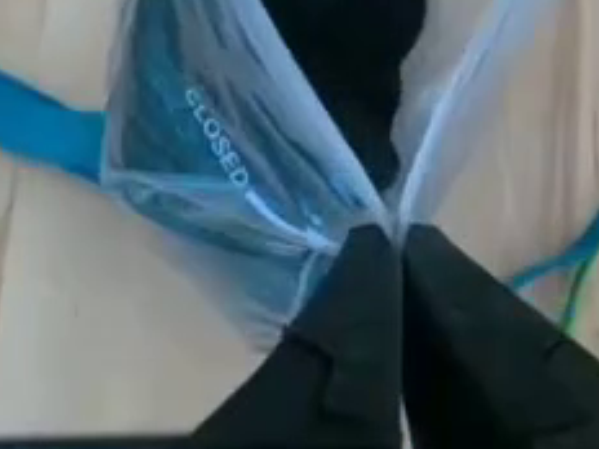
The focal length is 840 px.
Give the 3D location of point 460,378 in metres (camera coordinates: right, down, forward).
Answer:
(0.015, 0.014, 0.076)

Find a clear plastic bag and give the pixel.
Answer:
(280, 65)

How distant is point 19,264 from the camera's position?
0.782ft

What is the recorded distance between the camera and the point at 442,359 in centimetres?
8.1

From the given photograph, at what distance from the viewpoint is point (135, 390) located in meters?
0.239

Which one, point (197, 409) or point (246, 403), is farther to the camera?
point (197, 409)

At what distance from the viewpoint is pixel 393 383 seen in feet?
0.225

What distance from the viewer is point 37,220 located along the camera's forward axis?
0.788ft

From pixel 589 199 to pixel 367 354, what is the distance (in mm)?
213

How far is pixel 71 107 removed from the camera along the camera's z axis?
24.5cm

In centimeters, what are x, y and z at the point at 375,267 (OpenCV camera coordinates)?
(0.8, 0.4, 9.2)

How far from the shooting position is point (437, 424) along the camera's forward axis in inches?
3.39

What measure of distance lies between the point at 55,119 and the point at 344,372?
19.2 cm

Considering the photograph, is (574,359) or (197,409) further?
(197,409)

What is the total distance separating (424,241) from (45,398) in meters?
0.165

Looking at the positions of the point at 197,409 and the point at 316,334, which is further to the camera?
the point at 197,409

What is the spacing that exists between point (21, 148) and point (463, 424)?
191mm

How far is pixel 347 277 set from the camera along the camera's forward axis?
0.292 ft
